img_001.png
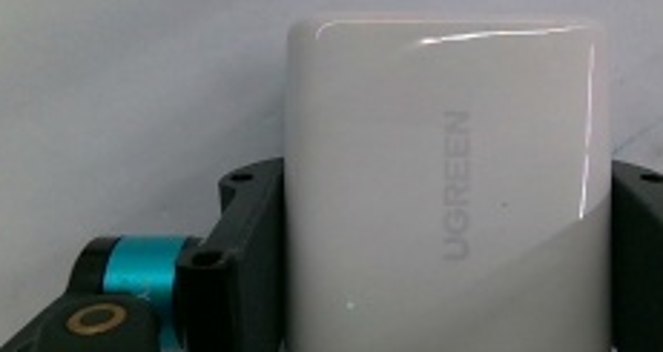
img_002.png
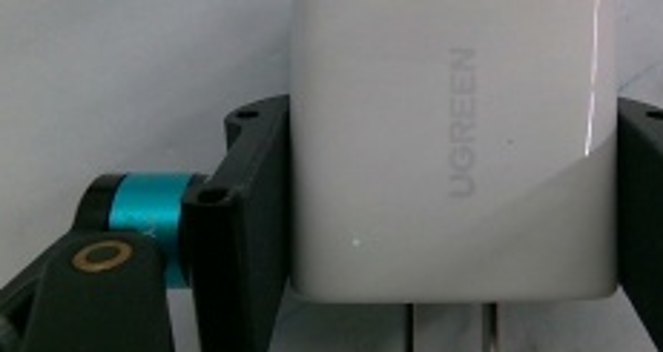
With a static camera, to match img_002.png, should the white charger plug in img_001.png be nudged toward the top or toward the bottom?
Toward the top.
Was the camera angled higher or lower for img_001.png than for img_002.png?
Higher.
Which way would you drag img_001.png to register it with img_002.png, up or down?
Up.
